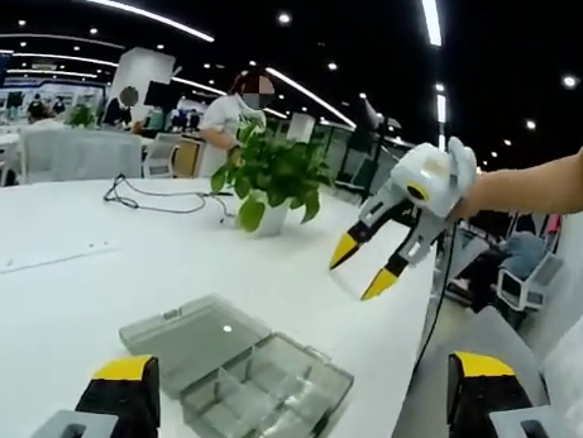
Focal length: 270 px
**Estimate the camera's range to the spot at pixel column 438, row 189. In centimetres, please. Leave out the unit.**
22.4

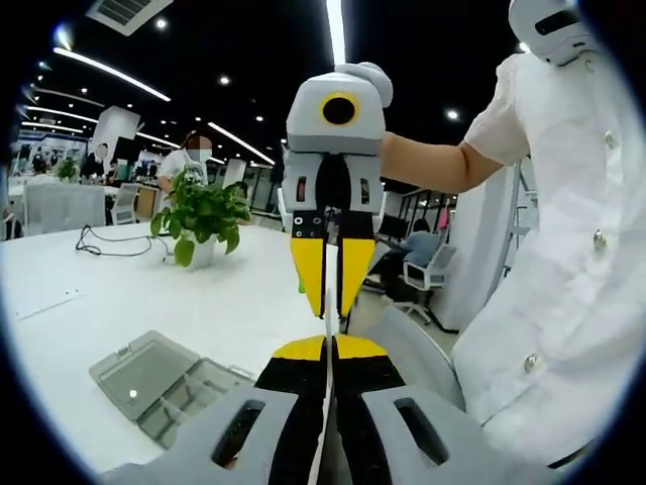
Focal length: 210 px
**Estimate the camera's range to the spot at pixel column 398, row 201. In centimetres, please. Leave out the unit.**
509.8

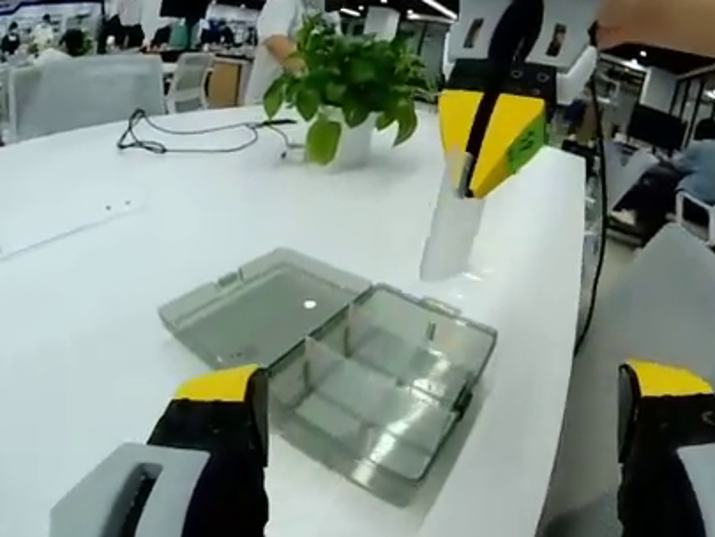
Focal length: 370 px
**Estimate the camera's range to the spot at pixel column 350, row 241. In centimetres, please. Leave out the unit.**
49.1

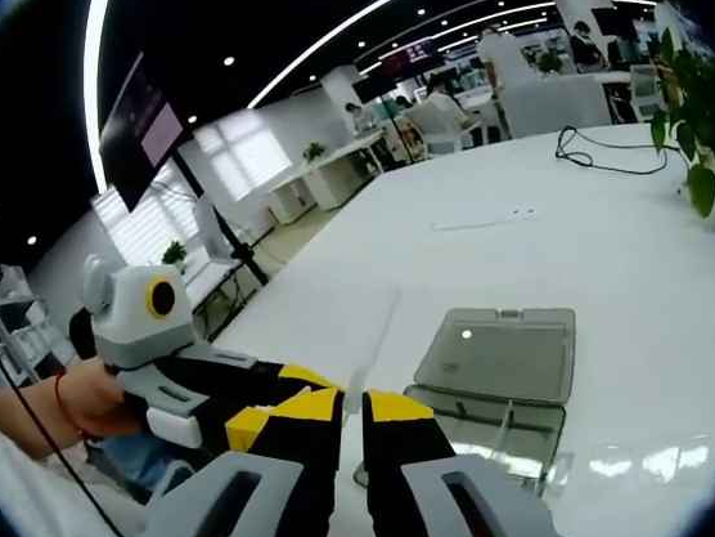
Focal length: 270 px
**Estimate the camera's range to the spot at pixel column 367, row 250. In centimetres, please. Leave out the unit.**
66.4

